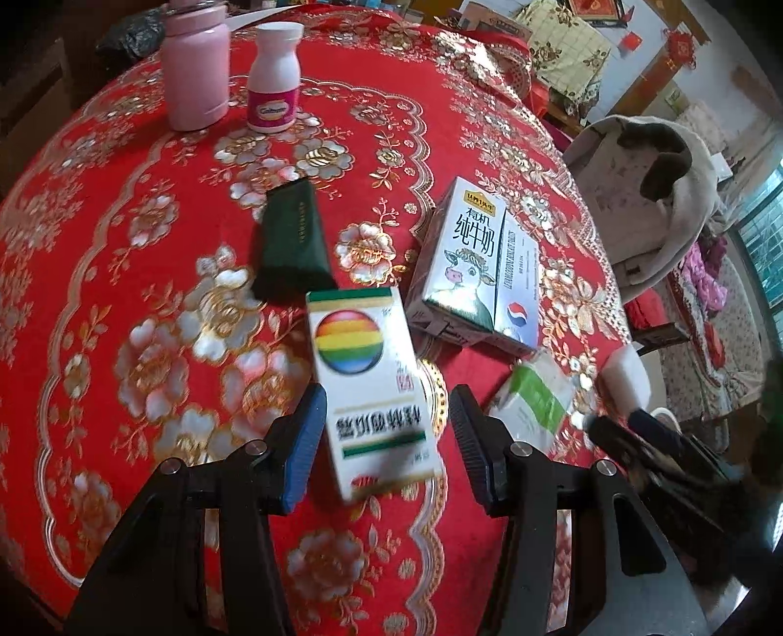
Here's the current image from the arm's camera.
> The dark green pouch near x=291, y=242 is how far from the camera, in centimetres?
16.1 centimetres or so.
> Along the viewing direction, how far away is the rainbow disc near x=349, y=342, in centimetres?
Estimated at 14.4 centimetres.
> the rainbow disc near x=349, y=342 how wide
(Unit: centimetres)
My estimate is 3.3 centimetres.
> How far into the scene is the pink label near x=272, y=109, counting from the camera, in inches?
Roughly 8.0 inches.
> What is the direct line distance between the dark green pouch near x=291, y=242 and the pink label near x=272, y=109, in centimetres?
roughly 15.5 centimetres
